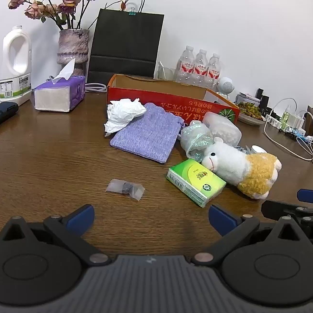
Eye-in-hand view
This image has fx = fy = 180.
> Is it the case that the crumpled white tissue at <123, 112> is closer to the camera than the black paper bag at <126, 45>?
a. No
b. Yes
b.
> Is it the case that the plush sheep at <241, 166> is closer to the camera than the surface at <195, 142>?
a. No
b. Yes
b.
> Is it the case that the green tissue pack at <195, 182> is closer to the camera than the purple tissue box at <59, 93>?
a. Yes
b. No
a.
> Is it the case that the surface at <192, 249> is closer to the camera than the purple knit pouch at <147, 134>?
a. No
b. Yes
b.
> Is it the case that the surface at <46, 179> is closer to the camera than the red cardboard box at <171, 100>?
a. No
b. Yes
b.
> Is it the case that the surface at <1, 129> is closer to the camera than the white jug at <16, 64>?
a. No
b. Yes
b.
